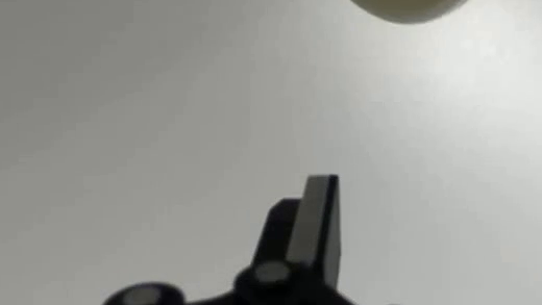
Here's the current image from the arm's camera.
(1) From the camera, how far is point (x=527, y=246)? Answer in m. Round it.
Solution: About 0.37m
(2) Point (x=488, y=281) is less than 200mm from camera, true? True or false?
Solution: False
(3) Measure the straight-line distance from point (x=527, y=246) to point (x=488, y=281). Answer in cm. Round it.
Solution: About 3cm
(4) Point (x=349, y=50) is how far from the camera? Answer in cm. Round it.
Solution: About 25cm
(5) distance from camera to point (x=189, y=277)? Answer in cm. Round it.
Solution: About 27cm
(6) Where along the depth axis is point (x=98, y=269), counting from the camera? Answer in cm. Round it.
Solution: About 25cm
